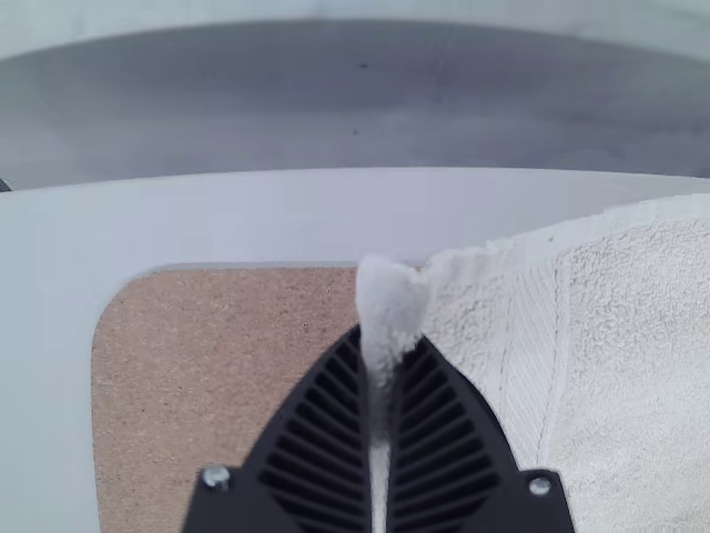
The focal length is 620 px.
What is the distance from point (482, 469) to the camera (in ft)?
0.250

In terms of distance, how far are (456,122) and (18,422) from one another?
60.6 cm

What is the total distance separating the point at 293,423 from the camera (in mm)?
83

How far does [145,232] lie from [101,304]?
0.129ft

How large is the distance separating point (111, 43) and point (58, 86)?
10.4cm

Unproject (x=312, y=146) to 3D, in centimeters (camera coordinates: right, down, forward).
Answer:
(-8.8, -16.4, 75.0)

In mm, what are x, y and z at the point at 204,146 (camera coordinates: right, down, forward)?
(-224, -166, 730)

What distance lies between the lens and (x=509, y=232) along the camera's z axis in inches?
10.98

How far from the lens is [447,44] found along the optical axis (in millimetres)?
576

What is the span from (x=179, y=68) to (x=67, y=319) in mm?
414

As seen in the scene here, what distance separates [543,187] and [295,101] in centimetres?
43.4

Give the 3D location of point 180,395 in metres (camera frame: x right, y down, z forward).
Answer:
(-0.086, 0.050, 0.243)

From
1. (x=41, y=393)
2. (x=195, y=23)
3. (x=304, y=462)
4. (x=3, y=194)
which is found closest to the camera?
(x=304, y=462)

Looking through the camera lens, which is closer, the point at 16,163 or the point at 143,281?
the point at 143,281

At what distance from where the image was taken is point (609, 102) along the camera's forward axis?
26.48 inches

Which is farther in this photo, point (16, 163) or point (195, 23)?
point (16, 163)

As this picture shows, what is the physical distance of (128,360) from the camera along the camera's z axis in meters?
0.244

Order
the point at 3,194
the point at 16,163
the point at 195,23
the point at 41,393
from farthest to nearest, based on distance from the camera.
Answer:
1. the point at 16,163
2. the point at 195,23
3. the point at 3,194
4. the point at 41,393

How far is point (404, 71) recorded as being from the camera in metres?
0.615

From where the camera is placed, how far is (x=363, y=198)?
10.87 inches

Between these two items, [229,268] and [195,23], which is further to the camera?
[195,23]

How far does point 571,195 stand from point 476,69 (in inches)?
14.75

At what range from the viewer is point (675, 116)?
0.695 meters
